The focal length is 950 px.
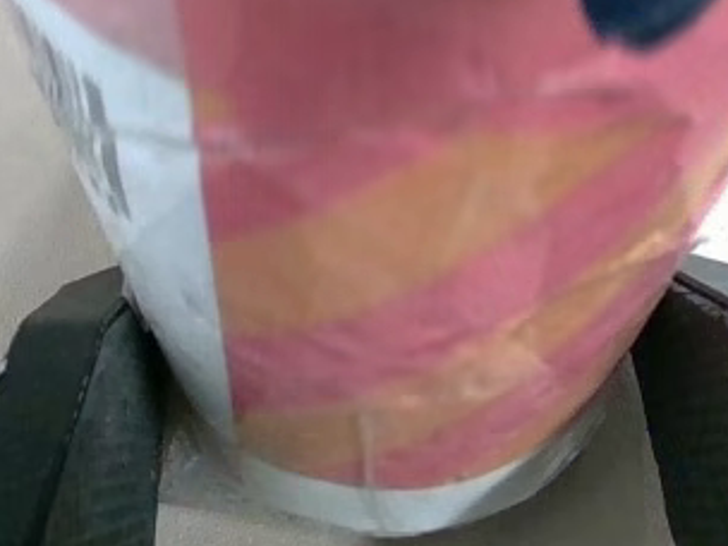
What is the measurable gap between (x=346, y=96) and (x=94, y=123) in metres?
0.016

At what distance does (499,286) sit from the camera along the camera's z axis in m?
0.059

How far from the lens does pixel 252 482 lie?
8.6cm

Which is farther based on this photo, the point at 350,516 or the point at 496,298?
the point at 350,516

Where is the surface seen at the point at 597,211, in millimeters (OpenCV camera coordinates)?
(14, -4, 55)

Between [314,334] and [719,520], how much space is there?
0.130 feet

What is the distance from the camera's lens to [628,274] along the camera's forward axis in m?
0.060

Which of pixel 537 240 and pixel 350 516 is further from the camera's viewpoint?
pixel 350 516

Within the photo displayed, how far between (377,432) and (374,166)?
0.098ft

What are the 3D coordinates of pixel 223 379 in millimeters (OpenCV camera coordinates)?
(-11, 8, 72)

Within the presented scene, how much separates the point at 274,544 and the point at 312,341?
3.3 cm

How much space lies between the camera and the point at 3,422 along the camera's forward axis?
0.067 m

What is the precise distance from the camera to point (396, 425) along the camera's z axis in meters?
0.074

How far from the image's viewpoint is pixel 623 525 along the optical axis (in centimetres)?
9.2

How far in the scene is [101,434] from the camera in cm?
7.3

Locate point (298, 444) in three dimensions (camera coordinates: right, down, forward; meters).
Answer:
(-0.005, 0.014, 0.079)

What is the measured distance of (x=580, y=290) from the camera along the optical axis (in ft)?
0.197

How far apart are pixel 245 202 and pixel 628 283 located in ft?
0.083

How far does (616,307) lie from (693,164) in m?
0.012

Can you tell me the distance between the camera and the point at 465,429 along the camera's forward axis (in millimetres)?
74
